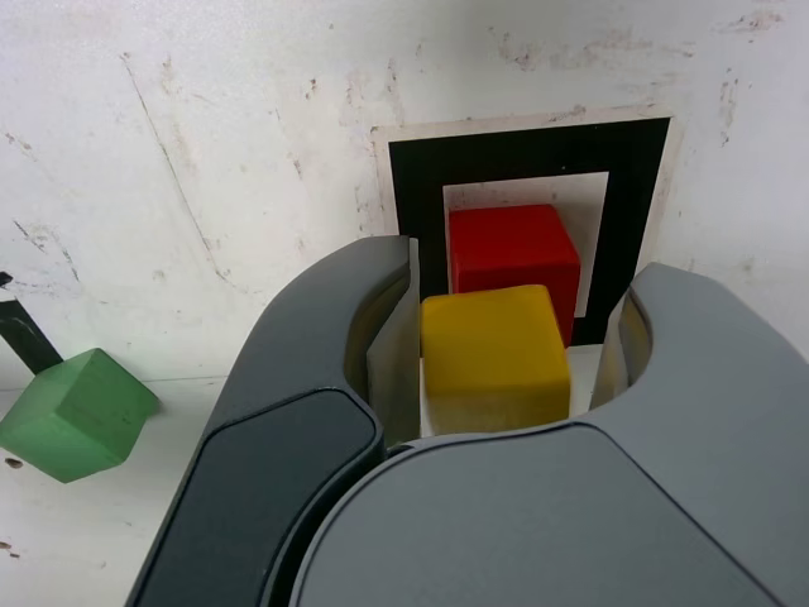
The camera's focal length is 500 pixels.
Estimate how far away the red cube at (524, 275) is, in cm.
16.3
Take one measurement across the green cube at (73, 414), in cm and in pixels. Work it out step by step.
Actual span ≈ 5.9 cm
Endpoints: (31, 383), (127, 455)
Span in the image = √((127 - 31)² + (455 - 383)²) = 120 px
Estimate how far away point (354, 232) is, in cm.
19.5
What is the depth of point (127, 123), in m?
0.168
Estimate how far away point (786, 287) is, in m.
0.211
